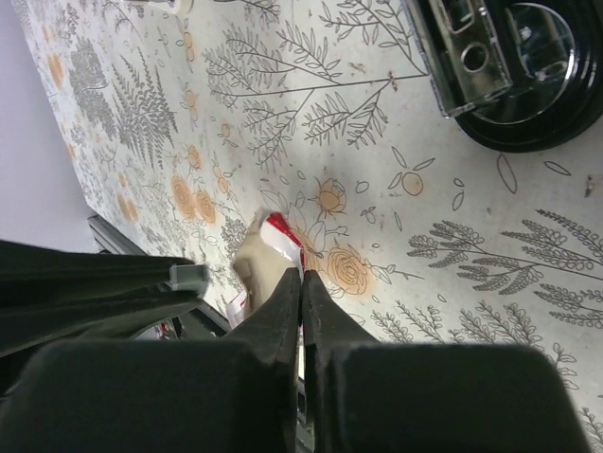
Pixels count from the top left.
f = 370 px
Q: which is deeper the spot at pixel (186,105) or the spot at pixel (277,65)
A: The spot at pixel (186,105)
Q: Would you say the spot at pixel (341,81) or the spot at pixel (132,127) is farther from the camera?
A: The spot at pixel (132,127)
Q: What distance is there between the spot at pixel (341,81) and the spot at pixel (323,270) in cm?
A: 10.0 centimetres
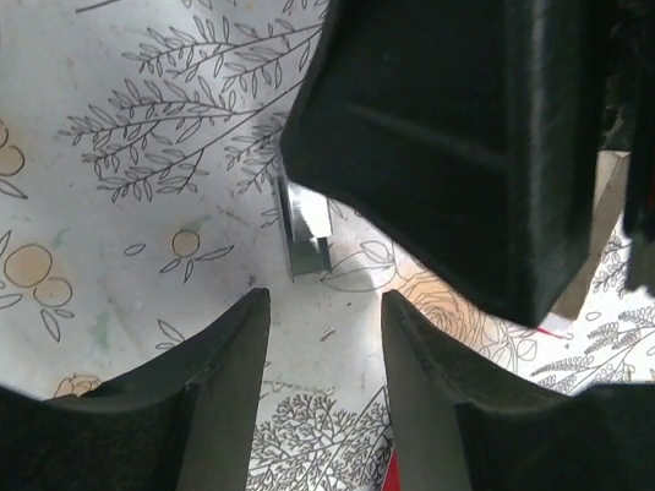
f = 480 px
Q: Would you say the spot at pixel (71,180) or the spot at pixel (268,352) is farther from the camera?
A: The spot at pixel (268,352)
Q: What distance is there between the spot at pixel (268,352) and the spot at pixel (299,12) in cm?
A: 10.6 centimetres
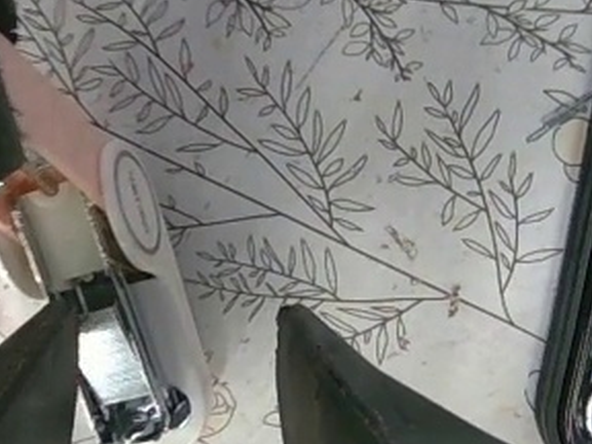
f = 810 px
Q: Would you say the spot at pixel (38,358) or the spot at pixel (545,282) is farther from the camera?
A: The spot at pixel (545,282)
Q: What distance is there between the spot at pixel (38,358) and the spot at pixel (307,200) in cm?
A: 7.6 centimetres
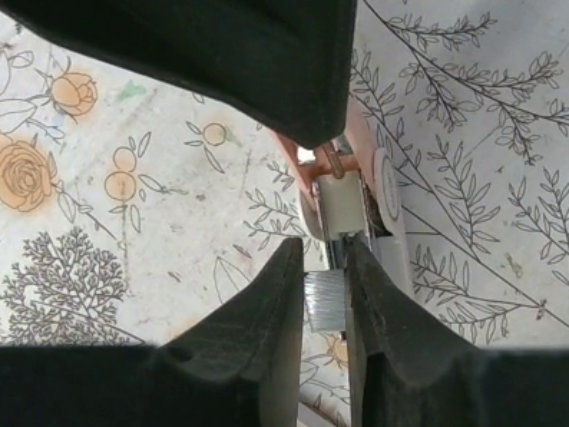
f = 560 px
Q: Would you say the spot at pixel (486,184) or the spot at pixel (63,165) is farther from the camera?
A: The spot at pixel (63,165)
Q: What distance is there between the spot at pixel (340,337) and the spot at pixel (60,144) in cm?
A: 12.7 centimetres
